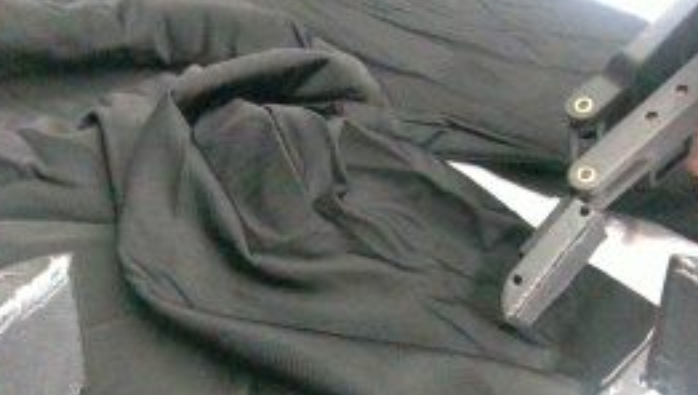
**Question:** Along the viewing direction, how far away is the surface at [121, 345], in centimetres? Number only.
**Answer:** 15.1

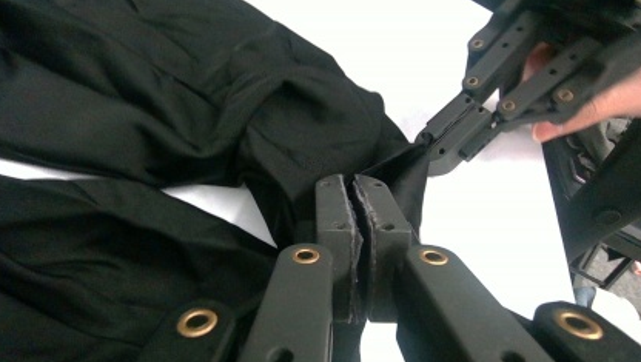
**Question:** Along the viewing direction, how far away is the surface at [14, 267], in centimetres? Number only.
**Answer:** 10.0

